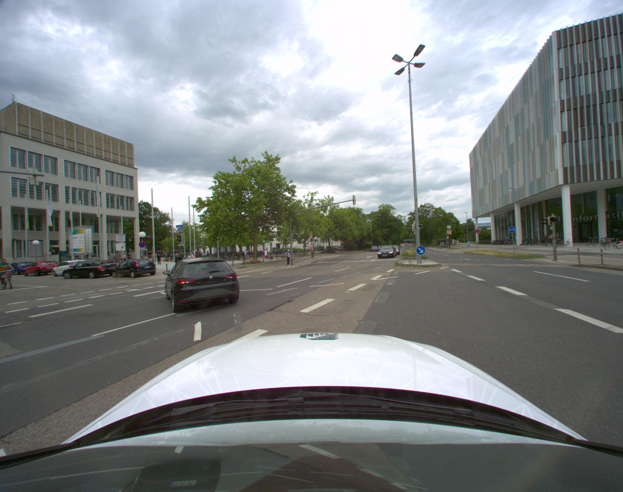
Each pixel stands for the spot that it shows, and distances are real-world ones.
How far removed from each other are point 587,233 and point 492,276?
187 ft

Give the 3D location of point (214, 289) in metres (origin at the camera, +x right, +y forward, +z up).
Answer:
(-2.63, 6.05, -1.15)

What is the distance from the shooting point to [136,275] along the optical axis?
18432mm

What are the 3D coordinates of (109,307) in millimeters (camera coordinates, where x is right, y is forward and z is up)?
(-6786, 7658, -2048)

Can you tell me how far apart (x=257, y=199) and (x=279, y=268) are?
722 cm

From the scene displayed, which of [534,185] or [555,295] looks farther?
[534,185]

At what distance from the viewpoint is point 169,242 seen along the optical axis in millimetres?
48898

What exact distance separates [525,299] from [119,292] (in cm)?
1575

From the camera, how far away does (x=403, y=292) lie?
24.3ft

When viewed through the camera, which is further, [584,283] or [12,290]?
[12,290]

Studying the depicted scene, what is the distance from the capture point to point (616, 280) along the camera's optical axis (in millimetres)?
8412

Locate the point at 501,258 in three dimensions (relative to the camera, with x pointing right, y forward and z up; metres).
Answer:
(16.64, 20.94, -1.21)

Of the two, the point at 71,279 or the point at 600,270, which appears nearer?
the point at 600,270

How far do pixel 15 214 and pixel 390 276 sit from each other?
5704cm

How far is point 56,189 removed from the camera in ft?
120

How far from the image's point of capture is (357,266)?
59.4 feet

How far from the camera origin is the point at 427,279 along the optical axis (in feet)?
32.4

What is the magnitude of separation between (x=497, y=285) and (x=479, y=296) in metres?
2.48

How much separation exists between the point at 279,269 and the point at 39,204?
1629 inches

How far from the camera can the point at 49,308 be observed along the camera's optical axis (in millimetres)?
8031

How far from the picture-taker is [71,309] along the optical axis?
769cm

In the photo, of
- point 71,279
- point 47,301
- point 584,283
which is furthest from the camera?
point 71,279

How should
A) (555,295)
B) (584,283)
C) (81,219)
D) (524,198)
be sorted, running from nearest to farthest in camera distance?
(555,295), (584,283), (524,198), (81,219)
